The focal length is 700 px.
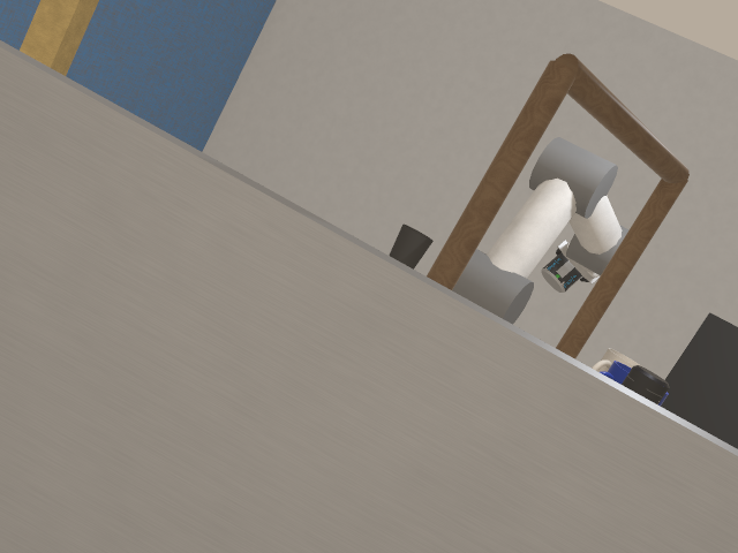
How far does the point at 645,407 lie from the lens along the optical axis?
32.1 centimetres

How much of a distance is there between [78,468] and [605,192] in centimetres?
106.9

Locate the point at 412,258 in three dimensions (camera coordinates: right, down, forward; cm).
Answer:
(8.2, -3.4, 133.0)

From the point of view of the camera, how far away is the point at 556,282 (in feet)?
5.178

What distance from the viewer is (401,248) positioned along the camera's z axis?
132.8 centimetres

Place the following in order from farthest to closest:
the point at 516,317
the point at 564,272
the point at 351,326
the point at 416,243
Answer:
the point at 564,272, the point at 416,243, the point at 516,317, the point at 351,326

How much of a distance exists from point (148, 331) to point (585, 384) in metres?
0.208

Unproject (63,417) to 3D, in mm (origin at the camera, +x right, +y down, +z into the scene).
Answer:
(-151, 70, 346)

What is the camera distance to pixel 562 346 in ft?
2.163

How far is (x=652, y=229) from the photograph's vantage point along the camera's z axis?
2.075 ft

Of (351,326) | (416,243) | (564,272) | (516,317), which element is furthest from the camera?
(564,272)

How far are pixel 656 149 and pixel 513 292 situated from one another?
1.826ft

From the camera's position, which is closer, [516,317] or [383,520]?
[383,520]

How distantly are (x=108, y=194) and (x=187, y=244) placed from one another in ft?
0.143

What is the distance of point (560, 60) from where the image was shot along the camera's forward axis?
1.550ft

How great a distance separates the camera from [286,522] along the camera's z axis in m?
0.345

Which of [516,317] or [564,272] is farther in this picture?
[564,272]

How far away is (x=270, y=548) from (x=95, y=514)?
3.58 inches

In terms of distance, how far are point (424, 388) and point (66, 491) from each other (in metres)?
0.189

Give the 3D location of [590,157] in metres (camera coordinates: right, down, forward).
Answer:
(0.374, -0.201, 1.176)

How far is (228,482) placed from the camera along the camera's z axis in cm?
34.4

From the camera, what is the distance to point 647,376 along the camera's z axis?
930mm

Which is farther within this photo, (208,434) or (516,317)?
(516,317)
